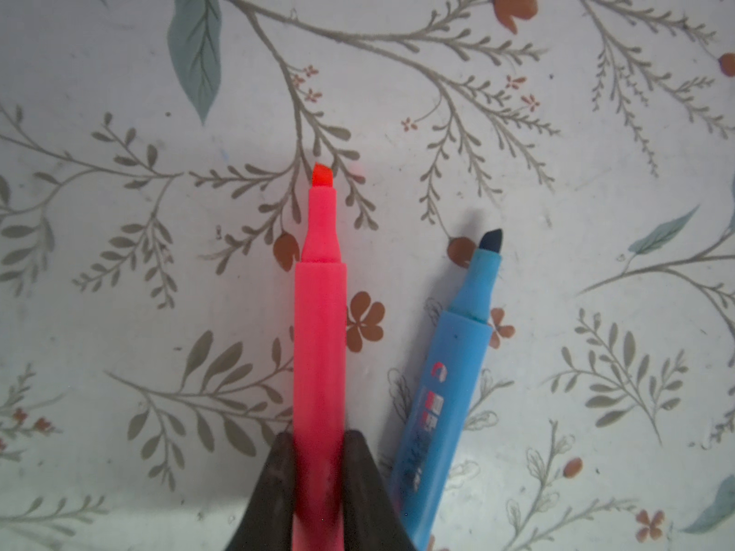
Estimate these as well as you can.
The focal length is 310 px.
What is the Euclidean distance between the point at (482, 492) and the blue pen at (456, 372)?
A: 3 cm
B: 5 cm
B
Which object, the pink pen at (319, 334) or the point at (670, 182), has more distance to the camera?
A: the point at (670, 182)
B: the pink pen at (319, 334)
A
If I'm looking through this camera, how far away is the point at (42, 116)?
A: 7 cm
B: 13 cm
A
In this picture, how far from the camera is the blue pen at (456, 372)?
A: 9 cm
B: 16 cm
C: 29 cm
A
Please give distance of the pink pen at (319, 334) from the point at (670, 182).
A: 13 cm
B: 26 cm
A
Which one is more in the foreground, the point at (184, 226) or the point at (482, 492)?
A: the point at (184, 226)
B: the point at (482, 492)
A
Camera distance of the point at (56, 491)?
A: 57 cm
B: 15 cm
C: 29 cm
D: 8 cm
D
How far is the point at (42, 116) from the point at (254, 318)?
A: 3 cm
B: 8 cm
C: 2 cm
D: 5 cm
B
